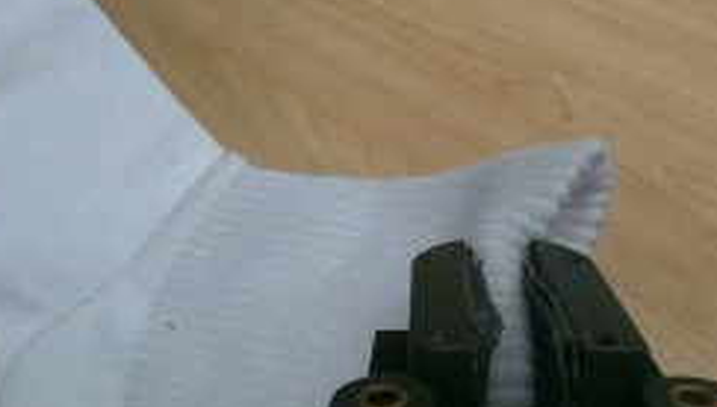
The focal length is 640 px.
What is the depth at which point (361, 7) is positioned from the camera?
0.28 metres

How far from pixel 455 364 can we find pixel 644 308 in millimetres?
131

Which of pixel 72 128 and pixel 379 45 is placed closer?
pixel 72 128

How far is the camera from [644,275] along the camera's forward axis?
7.32 inches

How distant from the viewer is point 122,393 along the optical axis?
0.567 feet

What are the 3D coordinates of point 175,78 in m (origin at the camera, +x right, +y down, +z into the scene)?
(-0.071, -0.049, 0.272)

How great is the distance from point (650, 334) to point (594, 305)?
11.2 cm

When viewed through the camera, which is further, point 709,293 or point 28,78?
point 28,78

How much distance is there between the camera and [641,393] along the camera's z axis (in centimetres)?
6.7

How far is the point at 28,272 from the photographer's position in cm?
19.9

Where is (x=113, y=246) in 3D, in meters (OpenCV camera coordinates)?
(-0.070, 0.013, 0.195)

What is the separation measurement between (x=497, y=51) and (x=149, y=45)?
14.5 centimetres

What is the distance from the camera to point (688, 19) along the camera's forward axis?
242mm

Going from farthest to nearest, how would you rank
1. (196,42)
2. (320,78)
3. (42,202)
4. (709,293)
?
(196,42)
(320,78)
(42,202)
(709,293)

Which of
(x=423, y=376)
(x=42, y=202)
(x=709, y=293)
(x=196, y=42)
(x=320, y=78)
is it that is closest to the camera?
(x=423, y=376)

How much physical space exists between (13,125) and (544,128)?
173 millimetres

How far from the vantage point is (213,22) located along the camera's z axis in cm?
28.8

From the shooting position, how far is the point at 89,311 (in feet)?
0.61

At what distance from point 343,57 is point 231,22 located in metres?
0.06

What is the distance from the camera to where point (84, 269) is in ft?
0.64

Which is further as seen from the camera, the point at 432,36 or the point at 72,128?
the point at 432,36

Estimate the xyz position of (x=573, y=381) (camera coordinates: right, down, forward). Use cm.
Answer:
(2.6, 2.1, 7.2)

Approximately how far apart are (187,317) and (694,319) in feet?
0.47
